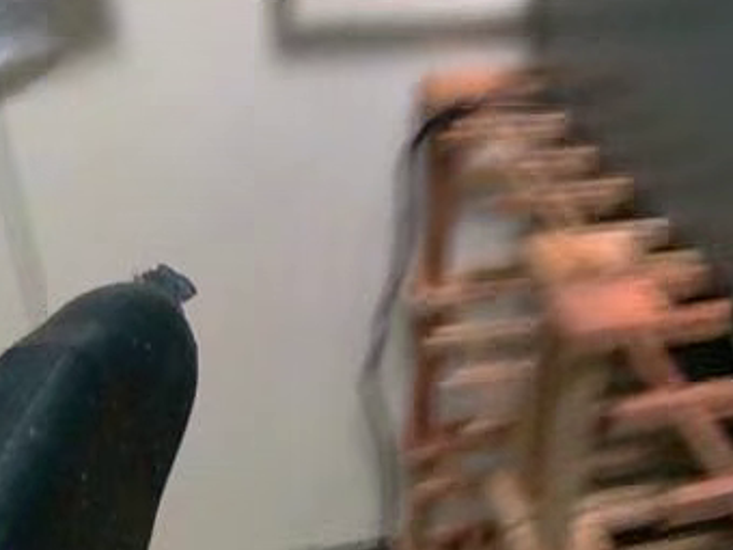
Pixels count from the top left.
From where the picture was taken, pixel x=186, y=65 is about 22.9 inches away.
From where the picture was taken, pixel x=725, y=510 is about 13.3 inches away.
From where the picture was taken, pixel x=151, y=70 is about 22.7 inches away.
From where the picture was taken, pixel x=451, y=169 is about 25.2 inches away.
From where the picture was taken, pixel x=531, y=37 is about 24.3 inches away.
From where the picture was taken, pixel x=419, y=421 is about 32.0 inches away.
